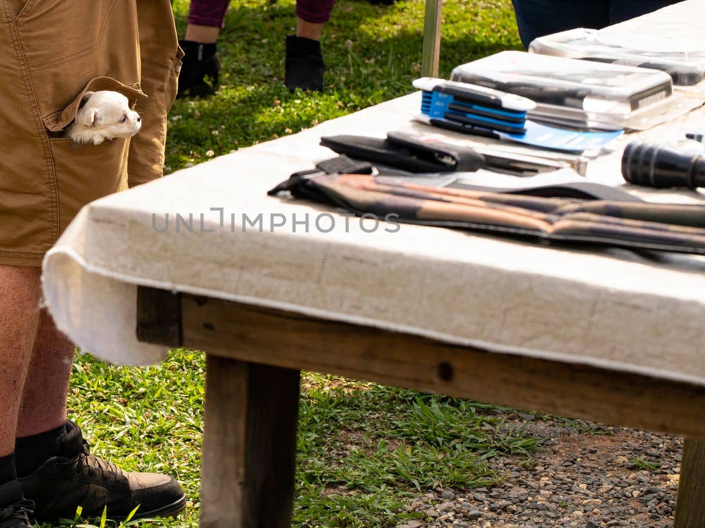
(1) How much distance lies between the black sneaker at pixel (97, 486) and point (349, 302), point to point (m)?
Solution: Around 1.0 metres
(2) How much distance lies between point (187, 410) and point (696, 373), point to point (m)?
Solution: Around 1.4 metres
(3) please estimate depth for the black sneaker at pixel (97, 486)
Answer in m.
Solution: Around 2.3 metres
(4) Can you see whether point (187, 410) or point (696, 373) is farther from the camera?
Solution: Point (187, 410)
